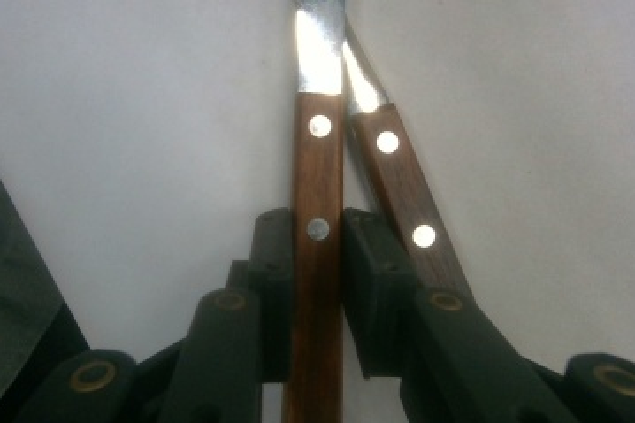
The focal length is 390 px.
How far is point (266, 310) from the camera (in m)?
0.069
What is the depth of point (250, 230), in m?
0.115
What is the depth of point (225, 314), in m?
0.064
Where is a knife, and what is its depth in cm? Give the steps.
Position in the image: (312, 393)
Edge pixels: (292, 212), (340, 212)
Size in pixels = 340 - 292 = 48 px
Real size: about 1.1 cm
Distance from the camera = focal length * real size / size in pixels = 390 * 1.1 / 48 = 8.9 cm
